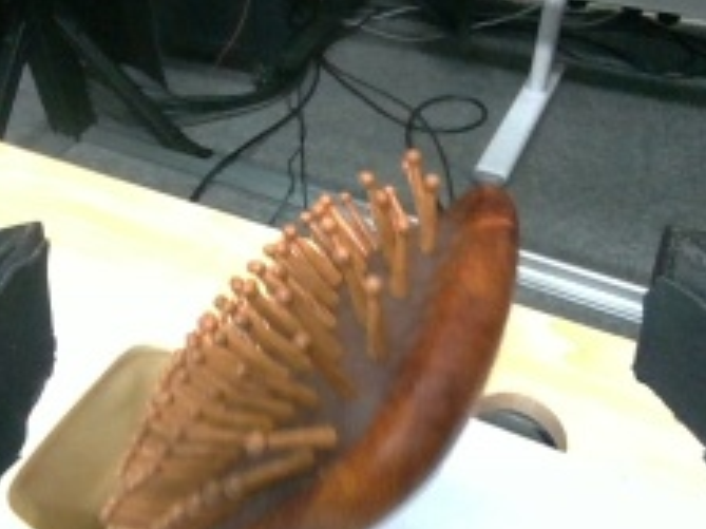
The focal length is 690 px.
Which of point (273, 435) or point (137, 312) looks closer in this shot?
point (273, 435)

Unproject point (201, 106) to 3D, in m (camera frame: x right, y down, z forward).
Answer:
(-0.360, -0.375, 1.581)

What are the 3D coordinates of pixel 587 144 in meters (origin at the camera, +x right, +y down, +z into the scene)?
(0.501, -0.263, 1.541)

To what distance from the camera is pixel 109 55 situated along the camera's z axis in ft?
4.681

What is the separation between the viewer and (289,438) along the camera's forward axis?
111 millimetres

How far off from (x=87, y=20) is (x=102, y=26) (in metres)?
0.038

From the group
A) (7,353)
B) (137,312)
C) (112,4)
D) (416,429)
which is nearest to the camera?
(7,353)

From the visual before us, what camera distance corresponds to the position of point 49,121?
1.546m

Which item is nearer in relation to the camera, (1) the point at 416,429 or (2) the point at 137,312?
(1) the point at 416,429

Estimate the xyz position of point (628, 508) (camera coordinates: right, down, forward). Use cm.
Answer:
(11.7, 10.4, 31.8)

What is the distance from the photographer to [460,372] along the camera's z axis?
104 millimetres

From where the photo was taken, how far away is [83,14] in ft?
4.632

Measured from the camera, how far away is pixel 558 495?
321mm

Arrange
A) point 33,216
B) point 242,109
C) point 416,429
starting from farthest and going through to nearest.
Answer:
point 242,109, point 33,216, point 416,429

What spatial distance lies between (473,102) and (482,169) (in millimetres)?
296

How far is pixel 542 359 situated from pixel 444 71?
1476mm

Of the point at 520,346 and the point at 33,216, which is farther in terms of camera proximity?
the point at 33,216

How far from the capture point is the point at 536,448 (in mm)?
337

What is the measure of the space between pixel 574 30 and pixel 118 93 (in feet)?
3.925

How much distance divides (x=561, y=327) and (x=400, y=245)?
309 mm

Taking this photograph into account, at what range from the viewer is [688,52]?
69.88 inches

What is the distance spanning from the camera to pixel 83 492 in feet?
0.769

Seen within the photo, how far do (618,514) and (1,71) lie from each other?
4.695ft
